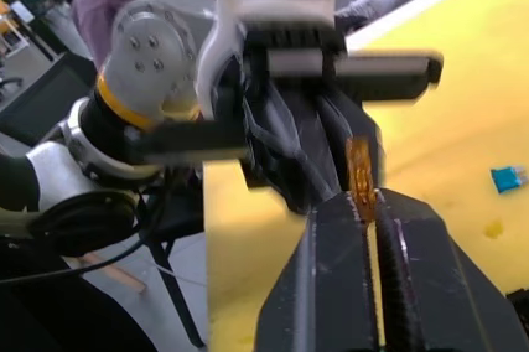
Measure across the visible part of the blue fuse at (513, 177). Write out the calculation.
Real size: about 2.0 cm
Edge pixels: (494, 182), (527, 174)
Size in the image = sqrt((527 - 494)^2 + (182 - 174)^2) = 34 px
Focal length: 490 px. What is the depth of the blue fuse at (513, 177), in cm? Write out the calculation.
Distance = focal length * real size / size in the image = 490 * 2.0 / 34 = 28.8 cm
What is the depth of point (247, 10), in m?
0.183
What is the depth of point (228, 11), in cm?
18.3
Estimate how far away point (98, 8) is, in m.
0.877
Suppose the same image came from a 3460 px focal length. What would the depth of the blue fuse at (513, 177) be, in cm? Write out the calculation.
Distance = focal length * real size / size in the image = 3460 * 2.0 / 34 = 203.5 cm
